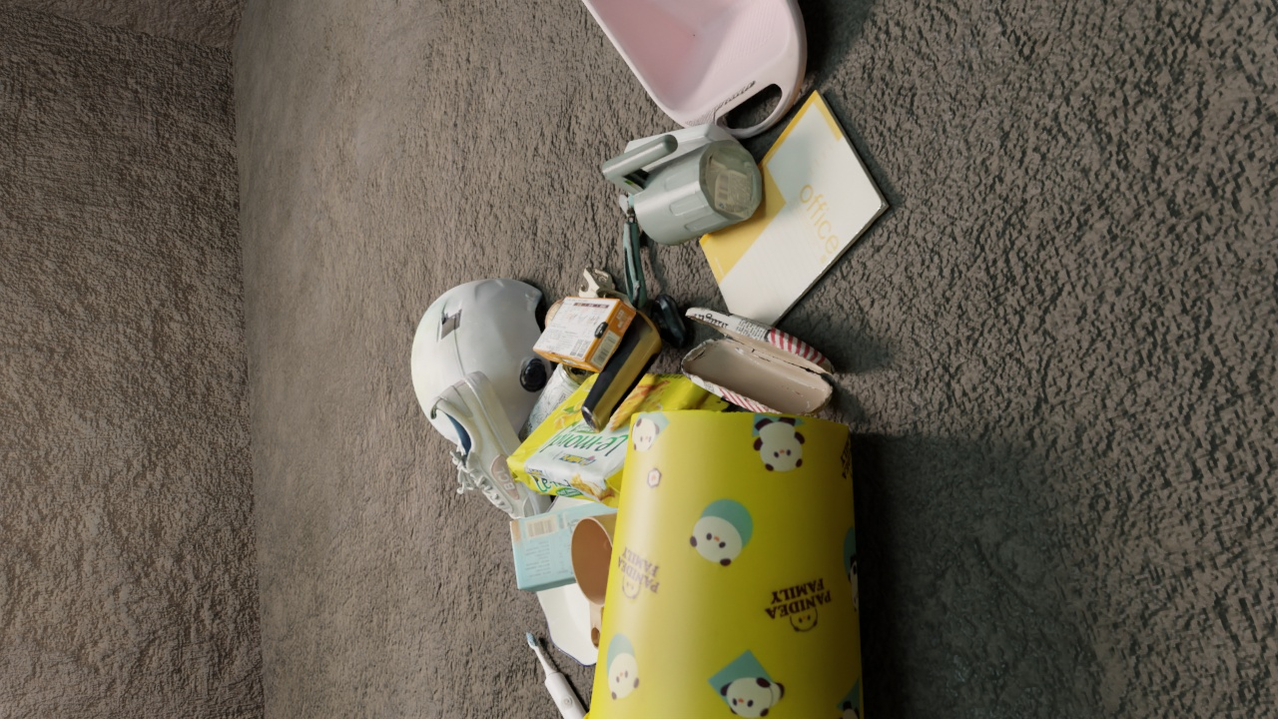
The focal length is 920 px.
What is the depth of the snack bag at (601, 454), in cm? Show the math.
Edge pixels: (543, 494), (676, 373)
Actual span: about 19.0 cm
Span in the image = sqrt((676 - 543)^2 + (494 - 373)^2) = 180 px
Depth = focal length * actual span / span in the image = 920 * 19.0 / 180 = 97.1 cm
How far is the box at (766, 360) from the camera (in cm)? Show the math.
Edge pixels: (690, 350), (831, 397)
Actual span: about 13.4 cm
Span in the image = sqrt((831 - 690)^2 + (397 - 350)^2) = 149 px
Depth = focal length * actual span / span in the image = 920 * 13.4 / 149 = 82.7 cm
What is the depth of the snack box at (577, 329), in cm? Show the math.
Edge pixels: (607, 298), (570, 366)
Actual span: about 8.5 cm
Span in the image = sqrt((607 - 570)^2 + (366 - 298)^2) = 77 px
Depth = focal length * actual span / span in the image = 920 * 8.5 / 77 = 101.6 cm
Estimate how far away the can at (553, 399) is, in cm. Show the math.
Edge pixels: (586, 371), (520, 437)
Actual span: about 11.7 cm
Span in the image = sqrt((586 - 520)^2 + (437 - 371)^2) = 93 px
Depth = focal length * actual span / span in the image = 920 * 11.7 / 93 = 115.7 cm
